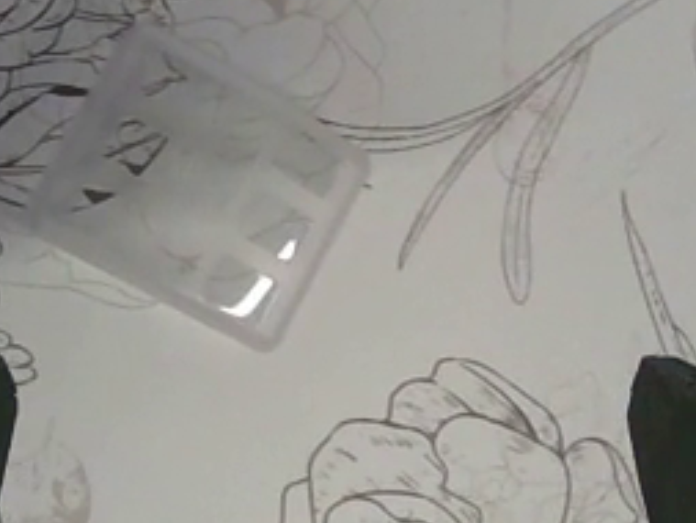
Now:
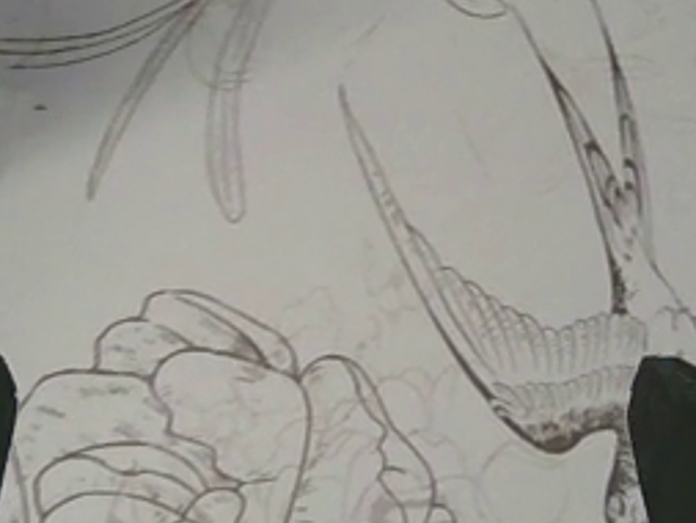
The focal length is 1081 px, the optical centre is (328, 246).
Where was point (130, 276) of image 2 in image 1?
[425, 341]
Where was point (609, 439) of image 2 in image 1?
out of view
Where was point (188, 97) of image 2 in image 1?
[490, 189]
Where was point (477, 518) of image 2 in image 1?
out of view
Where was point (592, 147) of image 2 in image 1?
out of view
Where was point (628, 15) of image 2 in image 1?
out of view
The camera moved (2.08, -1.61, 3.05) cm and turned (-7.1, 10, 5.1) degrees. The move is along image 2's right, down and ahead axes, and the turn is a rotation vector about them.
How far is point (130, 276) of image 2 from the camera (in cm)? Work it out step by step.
Same point in image 1: (425, 341)
Lens distortion: small
Corrected for the turn = (425, 341) rotated by (7.1, -10, -5.1) degrees = (238, 206)
Shift in x = 238 - 130 = 108 px
Pixels from centre = 238 - 328 = -90 px
Depth = (focal length * move right - pixels from centre * move ahead) / shift = (1081 * 2.08 - (-90) * 3.05) / 108 = (2248.48 - (-274.5)) / 108 = 2522.98 / 108 = 23.4 cm
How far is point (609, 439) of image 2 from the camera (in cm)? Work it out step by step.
Same point in image 1: out of view, so can't triangulate
Estimated depth: about 31.2 cm
